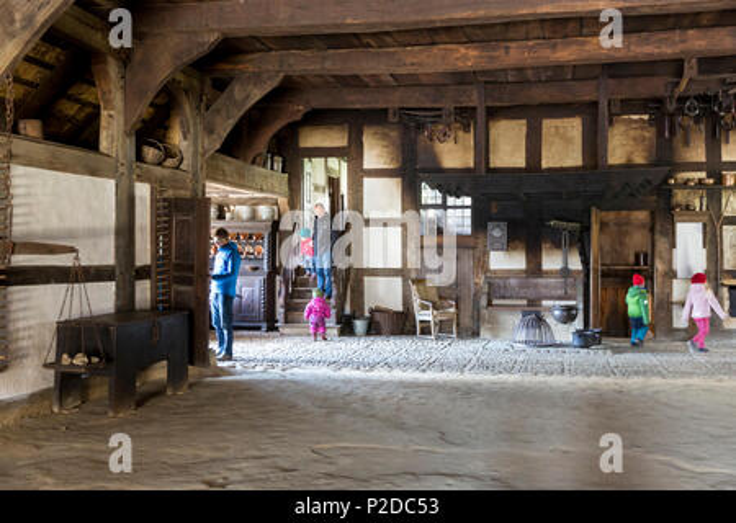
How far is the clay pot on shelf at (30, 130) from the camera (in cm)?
583.2
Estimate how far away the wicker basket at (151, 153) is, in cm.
750.2
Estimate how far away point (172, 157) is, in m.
8.031
